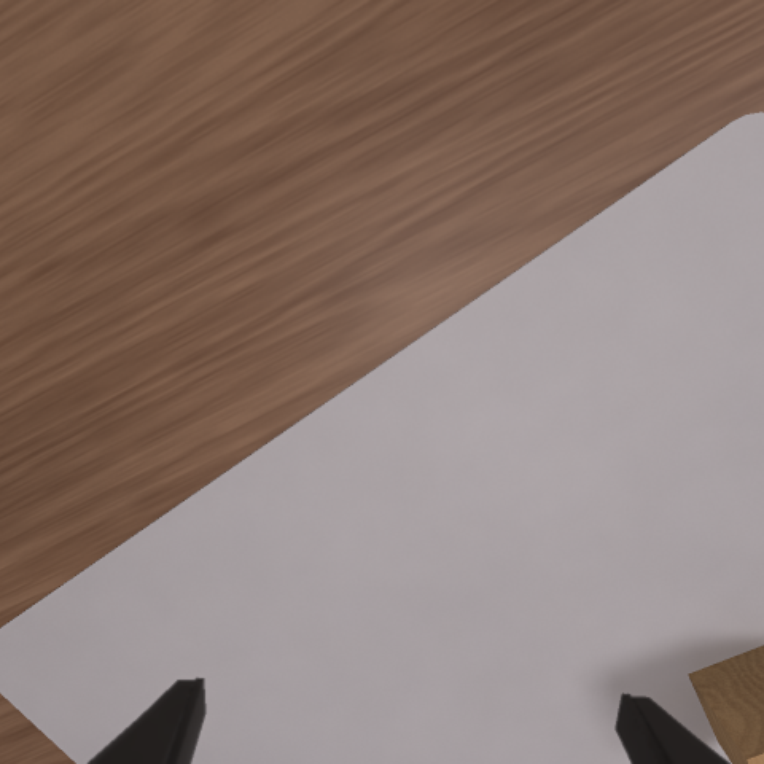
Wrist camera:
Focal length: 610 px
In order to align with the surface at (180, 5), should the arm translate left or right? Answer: Left, no doubt.
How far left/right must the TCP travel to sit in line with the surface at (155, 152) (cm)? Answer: Approximately 6.2 centimeters to the left.
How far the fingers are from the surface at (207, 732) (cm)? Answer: Approximately 15.0 centimeters.
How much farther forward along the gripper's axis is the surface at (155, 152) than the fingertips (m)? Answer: That'd be 0.093 meters.
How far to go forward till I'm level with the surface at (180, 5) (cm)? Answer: About 9.3 centimeters.
